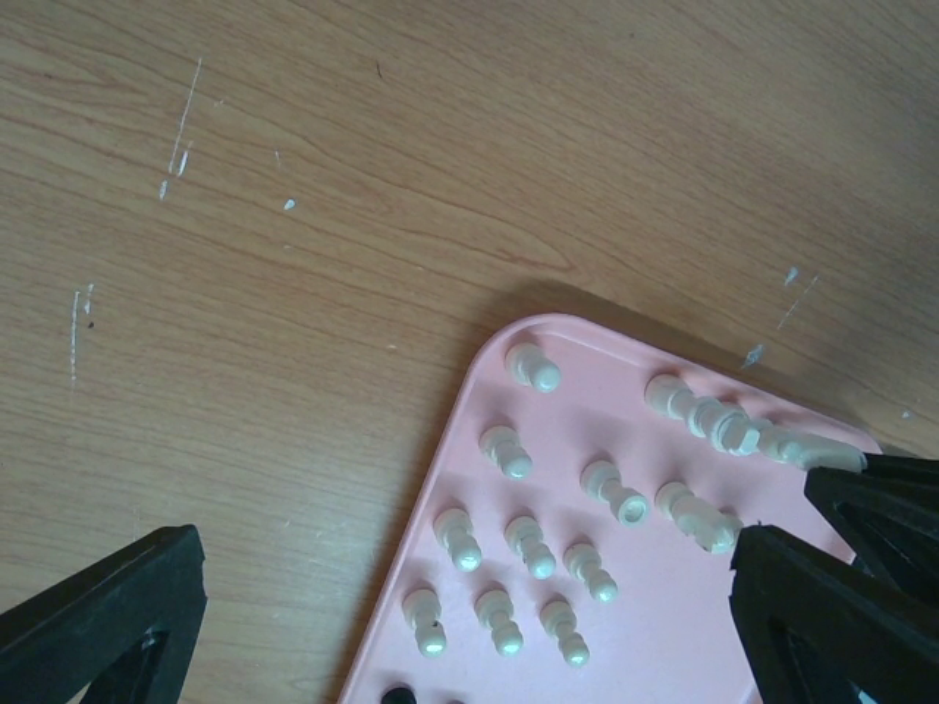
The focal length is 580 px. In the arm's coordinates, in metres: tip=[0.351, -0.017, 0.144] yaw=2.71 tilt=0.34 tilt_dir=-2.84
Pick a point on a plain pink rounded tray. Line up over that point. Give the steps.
Plain pink rounded tray: pixel (663, 644)
Going straight down, the gripper lands at: (382, 376)
Error right in the image ≈ 0.131 m
Error up in the image ≈ -0.144 m
Image right, in the arm's axes = (cos(yaw), sin(yaw)) = (cos(2.71), sin(2.71)) = (-0.908, 0.418)
Image up, in the arm's axes = (-sin(yaw), cos(yaw)) = (-0.418, -0.908)
Move = error right × image right + error up × image up = 0.131 × (-0.908, 0.418) + (-0.144) × (-0.418, -0.908) = (-0.059, 0.186) m
New position = tip + move = (0.351, -0.017) + (-0.059, 0.186) = (0.292, 0.169) m
Distance to move = √((-0.059)² + 0.186²) = 0.195 m
Lined up before the move (within 0.02 m)? 0.195 ≥ 0.02, so no
